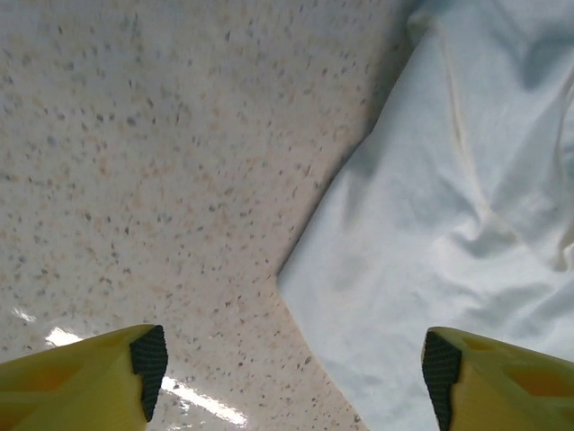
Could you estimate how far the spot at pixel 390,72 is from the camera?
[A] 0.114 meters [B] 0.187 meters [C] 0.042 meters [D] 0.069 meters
B
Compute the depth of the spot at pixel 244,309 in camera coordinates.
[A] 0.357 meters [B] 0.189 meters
B
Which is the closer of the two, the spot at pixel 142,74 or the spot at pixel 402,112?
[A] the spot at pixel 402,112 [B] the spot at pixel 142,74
B
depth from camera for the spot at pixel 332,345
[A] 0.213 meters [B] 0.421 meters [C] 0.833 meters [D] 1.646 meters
A
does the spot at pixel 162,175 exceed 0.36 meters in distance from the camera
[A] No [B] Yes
A
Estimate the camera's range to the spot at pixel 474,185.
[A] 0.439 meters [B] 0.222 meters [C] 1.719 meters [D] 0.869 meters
B
